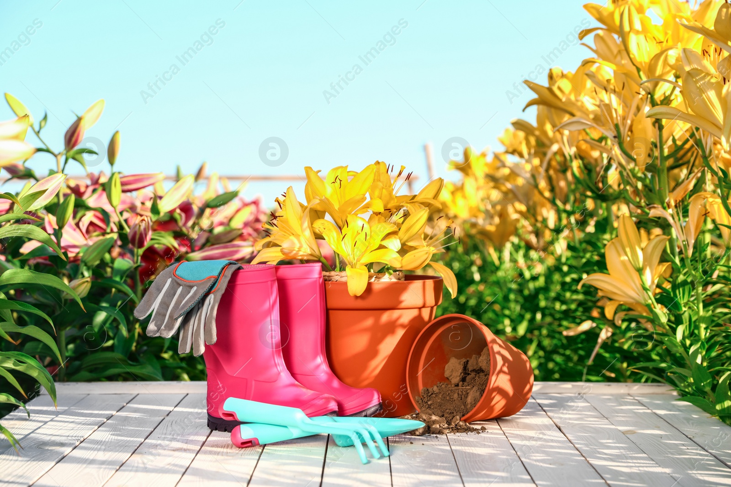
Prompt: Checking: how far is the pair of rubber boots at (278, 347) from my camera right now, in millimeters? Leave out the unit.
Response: 1213

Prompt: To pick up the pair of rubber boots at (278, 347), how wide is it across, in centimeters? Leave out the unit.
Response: 20.6

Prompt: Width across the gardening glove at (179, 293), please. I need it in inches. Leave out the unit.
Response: 4.8

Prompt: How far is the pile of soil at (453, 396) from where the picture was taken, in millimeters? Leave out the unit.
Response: 1272

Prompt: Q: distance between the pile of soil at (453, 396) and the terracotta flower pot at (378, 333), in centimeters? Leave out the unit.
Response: 15.7

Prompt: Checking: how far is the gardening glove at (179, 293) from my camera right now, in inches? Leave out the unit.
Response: 46.4

